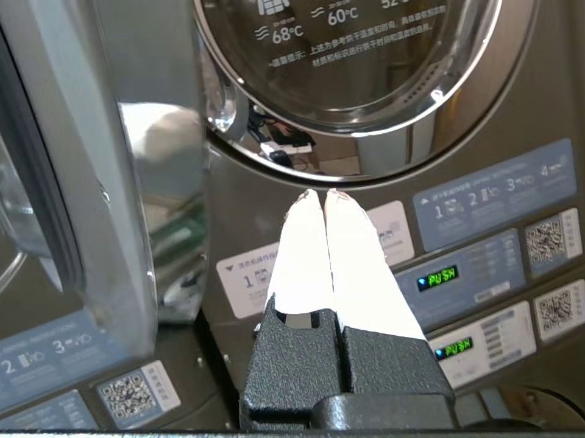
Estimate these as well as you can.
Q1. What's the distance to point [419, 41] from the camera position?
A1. 0.568 m

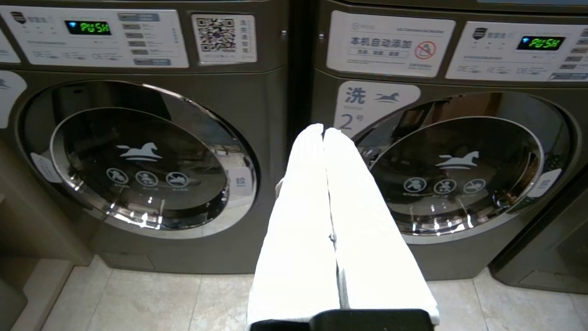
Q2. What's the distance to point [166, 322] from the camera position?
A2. 1.240 m

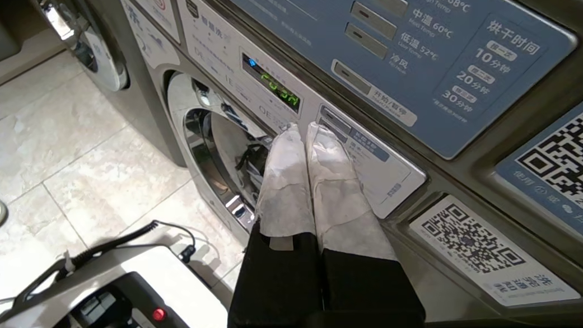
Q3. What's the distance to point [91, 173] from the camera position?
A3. 1.349 m

